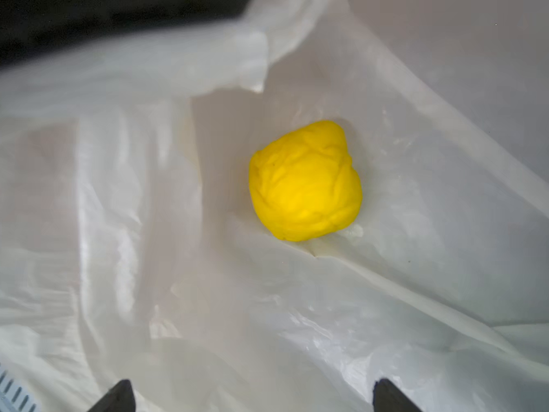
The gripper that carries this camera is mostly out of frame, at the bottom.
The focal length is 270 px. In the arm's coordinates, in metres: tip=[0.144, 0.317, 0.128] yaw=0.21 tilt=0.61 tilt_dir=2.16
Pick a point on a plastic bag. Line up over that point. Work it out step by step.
Plastic bag: pixel (320, 318)
Spot straight below the gripper: (295, 328)
Offset right in the picture ≈ 0.019 m
Offset up in the picture ≈ 0.008 m
Picture right, in the arm's axes = (cos(yaw), sin(yaw)) = (cos(0.21), sin(0.21)) = (0.978, 0.208)
Picture up, in the arm's axes = (-sin(yaw), cos(yaw)) = (-0.208, 0.978)
Move = offset right * picture right + offset up * picture up = 0.019 * (0.978, 0.208) + 0.008 * (-0.208, 0.978) = (0.017, 0.012) m
Target = tip + move = (0.144, 0.317) + (0.017, 0.012) = (0.161, 0.329) m
Distance to move = sqrt(0.017^2 + 0.012^2) = 0.021 m
Lined up before moving (within 0.02 m)? 0.021 >= 0.02, so no
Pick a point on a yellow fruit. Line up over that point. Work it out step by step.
Yellow fruit: pixel (304, 180)
Spot straight below the gripper: (295, 328)
Offset right in the picture ≈ 0.013 m
Offset up in the picture ≈ 0.087 m
Picture right, in the arm's axes = (cos(yaw), sin(yaw)) = (cos(0.21), sin(0.21)) = (0.978, 0.208)
Picture up, in the arm's axes = (-sin(yaw), cos(yaw)) = (-0.208, 0.978)
Move = offset right * picture right + offset up * picture up = 0.013 * (0.978, 0.208) + 0.087 * (-0.208, 0.978) = (-0.005, 0.088) m
Target = tip + move = (0.144, 0.317) + (-0.005, 0.088) = (0.139, 0.405) m
Distance to move = sqrt((-0.005)^2 + 0.088^2) = 0.088 m
Lined up before moving (within 0.02 m)? 0.088 >= 0.02, so no
